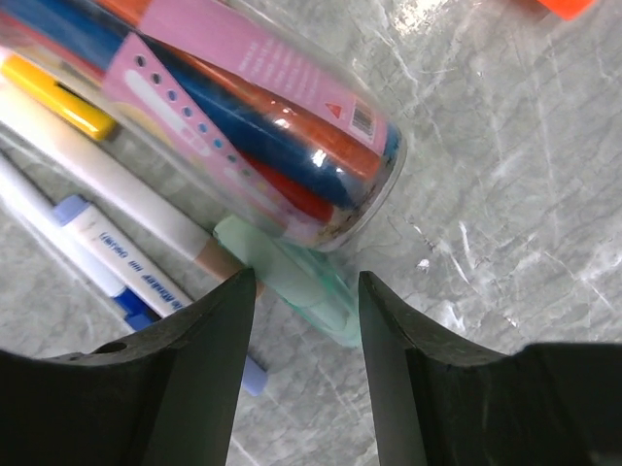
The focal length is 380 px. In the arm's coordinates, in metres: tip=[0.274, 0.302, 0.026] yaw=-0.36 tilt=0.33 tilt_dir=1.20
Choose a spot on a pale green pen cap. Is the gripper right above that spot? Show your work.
Pale green pen cap: pixel (292, 277)
Going straight down, the gripper lands at: (304, 275)
Gap right in the image ≈ -0.005 m
Gap up in the image ≈ -0.001 m
Image right, in the arm's axes = (cos(yaw), sin(yaw)) = (cos(-0.36), sin(-0.36)) = (0.936, -0.352)
Image up, in the arm's axes = (-sin(yaw), cos(yaw)) = (0.352, 0.936)
Move = gap right × image right + gap up × image up = -0.005 × (0.936, -0.352) + (-0.001) × (0.352, 0.936) = (-0.005, 0.001) m
New position = tip + move = (0.274, 0.302) + (-0.005, 0.001) = (0.269, 0.303) m
Length of the move = √((-0.005)² + 0.001²) = 0.005 m
Lined up (within 0.02 m)? 0.005 < 0.02, so yes
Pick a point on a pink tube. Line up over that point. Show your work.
Pink tube: pixel (262, 116)
Going straight down, the gripper lands at: (304, 275)
Gap right in the image ≈ -0.007 m
Gap up in the image ≈ 0.071 m
Image right, in the arm's axes = (cos(yaw), sin(yaw)) = (cos(-0.36), sin(-0.36)) = (0.936, -0.352)
Image up, in the arm's axes = (-sin(yaw), cos(yaw)) = (0.352, 0.936)
Move = gap right × image right + gap up × image up = -0.007 × (0.936, -0.352) + 0.071 × (0.352, 0.936) = (0.018, 0.069) m
New position = tip + move = (0.274, 0.302) + (0.018, 0.069) = (0.292, 0.371) m
Length of the move = √(0.018² + 0.069²) = 0.071 m
Lined up to begin with (within 0.02 m)? 0.071 ≥ 0.02, so no
